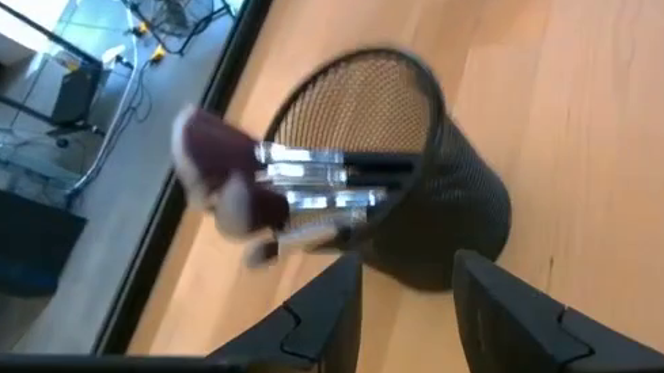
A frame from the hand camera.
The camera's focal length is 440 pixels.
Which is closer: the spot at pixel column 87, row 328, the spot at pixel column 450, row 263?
spot at pixel column 450, row 263
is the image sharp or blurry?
Blurry, looks like motion blur
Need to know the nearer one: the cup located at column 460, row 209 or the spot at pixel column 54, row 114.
cup located at column 460, row 209
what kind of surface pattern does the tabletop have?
It has a light wood grain with visible plank-like bands.
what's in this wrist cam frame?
A black mesh cup tipped over on a wooden table with several makeup-style brushes sticking out of it, dark gripper fingers at the bottom edge, and cables on the floor to the left.
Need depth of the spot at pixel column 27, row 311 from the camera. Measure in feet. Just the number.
9.2
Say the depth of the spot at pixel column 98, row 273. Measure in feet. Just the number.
8.1
